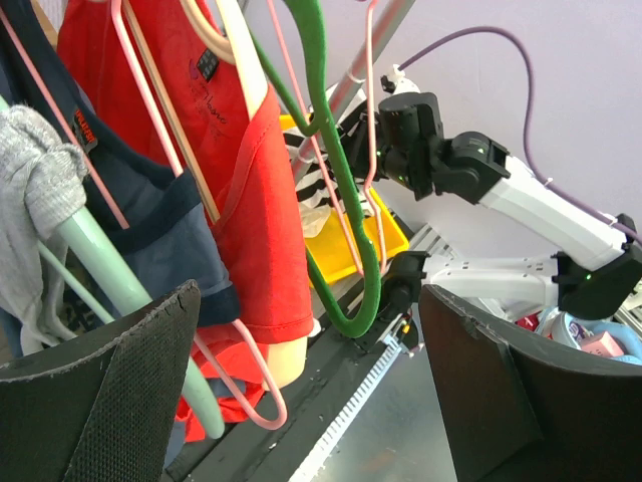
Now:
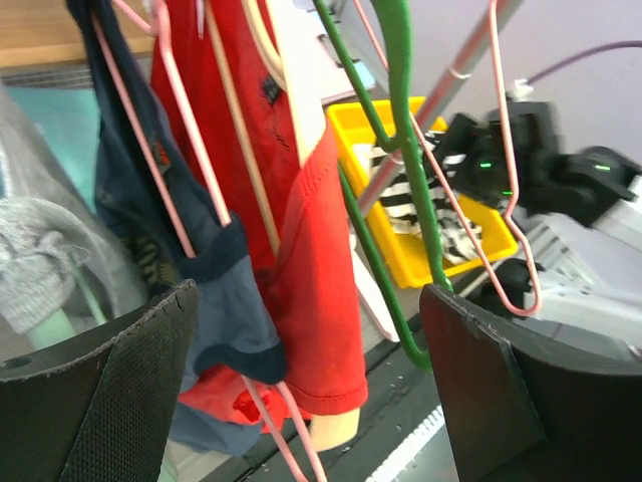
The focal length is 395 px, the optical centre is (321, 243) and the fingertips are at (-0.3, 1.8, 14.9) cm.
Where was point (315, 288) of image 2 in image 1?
[267, 223]
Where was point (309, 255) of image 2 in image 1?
[260, 194]
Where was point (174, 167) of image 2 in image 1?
[102, 143]
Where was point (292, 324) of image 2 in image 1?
[244, 266]
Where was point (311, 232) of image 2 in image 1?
[262, 174]
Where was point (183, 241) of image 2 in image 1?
[117, 214]
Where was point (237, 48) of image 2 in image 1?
[158, 37]
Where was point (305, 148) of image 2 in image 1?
[252, 105]
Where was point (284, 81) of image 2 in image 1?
[229, 52]
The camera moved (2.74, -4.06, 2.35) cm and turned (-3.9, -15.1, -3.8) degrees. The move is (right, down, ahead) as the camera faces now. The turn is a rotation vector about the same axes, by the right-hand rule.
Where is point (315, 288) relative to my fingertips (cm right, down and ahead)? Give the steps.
In image 1: (267, 223)
Lens distortion: small
Corrected for the turn = (267, 223) rotated by (3.9, 15.1, 3.8) degrees = (374, 196)
Shift in y = 196 − 288 = -92 px
Pixels from centre = 196 − 243 = -47 px
Depth = (focal length × move down − pixels from centre × move ahead) / shift = (395 × (-4.06) − (-47) × 2.35) / (-92) = (-1603.7 − (-110.45)) / (-92) = -1493.25 / (-92) = 16.2 cm
Right of the camera = (x − centre x) × depth / focal length = (315 − 321) × 16.2 / 395 = -0.2 cm
Down from the camera = (y − centre y) × depth / focal length = (288 − 243) × 16.2 / 395 = 1.8 cm
Offset = (right, down, depth) − fingertips = (-0.2, 1.8, 16.2) − (-0.3, 1.8, 14.9) = (0.1, 0.0, 1.3) cm
If I closed now, would that point be between the fingertips? maybe
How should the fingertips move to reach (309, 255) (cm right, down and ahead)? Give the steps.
In image 1: (260, 194)
Lens distortion: small
Corrected for the turn = (260, 194) rotated by (3.9, 15.1, 3.8) degrees = (369, 166)
Shift in y = 166 − 255 = -89 px
Pixels from centre = 166 − 243 = -77 px
Depth = (focal length × move down − pixels from centre × move ahead) / shift = (395 × (-4.06) − (-77) × 2.35) / (-89) = (-1603.7 − (-180.95)) / (-89) = -1422.75 / (-89) = 16.0 cm
Right of the camera = (x − centre x) × depth / focal length = (309 − 321) × 16.0 / 395 = -0.5 cm
Down from the camera = (y − centre y) × depth / focal length = (255 − 243) × 16.0 / 395 = 0.5 cm
Offset = (right, down, depth) − fingertips = (-0.5, 0.5, 16.0) − (-0.3, 1.8, 14.9) = (-0.2, -1.3, 1.1) cm
If I closed now, would that point be between the fingertips? no
